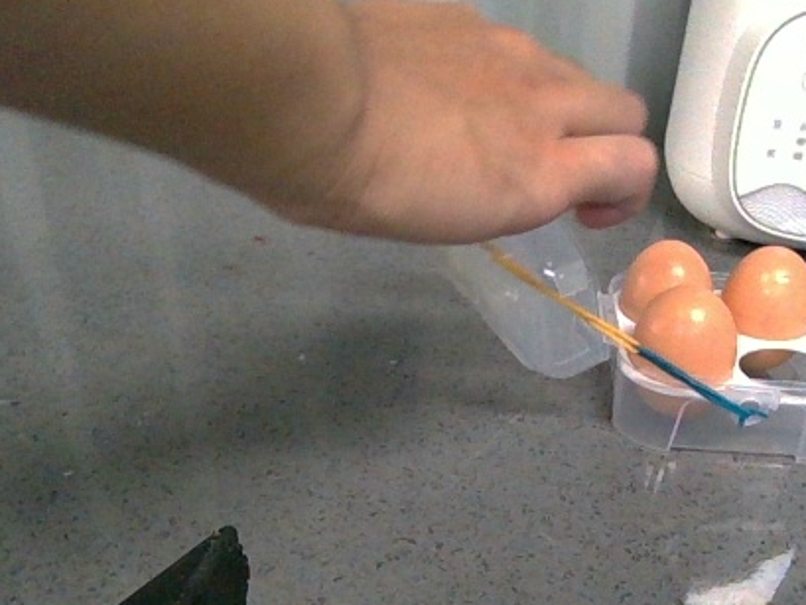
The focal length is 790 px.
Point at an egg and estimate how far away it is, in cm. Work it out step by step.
Location: (669, 263)
Edges: (619, 294), (701, 255)
Apparent size = sqrt((701 - 619)^2 + (294 - 255)^2) = 91 px
True size ≈ 4.0 cm
Distance = focal length * true size / apparent size = 790 * 4.0 / 91 = 34.7 cm
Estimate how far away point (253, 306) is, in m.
0.419
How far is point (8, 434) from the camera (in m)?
0.316
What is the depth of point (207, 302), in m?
0.421
